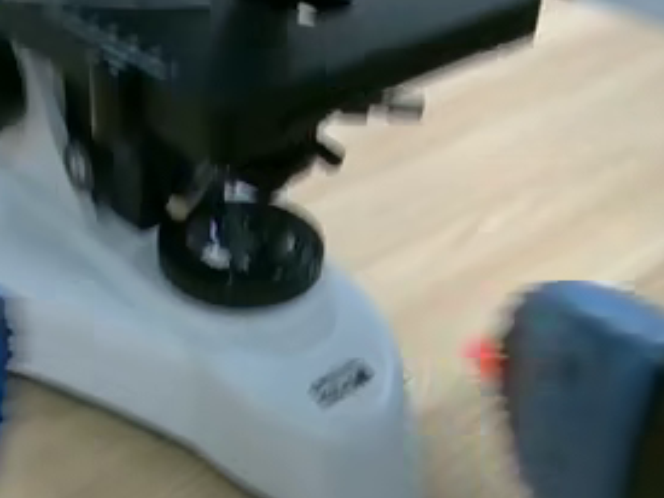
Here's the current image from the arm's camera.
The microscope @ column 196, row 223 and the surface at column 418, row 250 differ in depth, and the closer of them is the microscope @ column 196, row 223.
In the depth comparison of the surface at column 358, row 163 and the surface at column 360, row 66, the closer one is the surface at column 360, row 66.
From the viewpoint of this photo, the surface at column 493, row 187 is 0.589 meters away.
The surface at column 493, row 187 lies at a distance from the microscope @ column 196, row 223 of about 0.268 meters.
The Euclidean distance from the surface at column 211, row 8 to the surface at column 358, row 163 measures 0.309 meters.
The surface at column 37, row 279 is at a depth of 0.380 meters.
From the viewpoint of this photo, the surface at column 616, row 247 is 0.545 meters away.
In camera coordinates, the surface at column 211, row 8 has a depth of 0.295 meters.
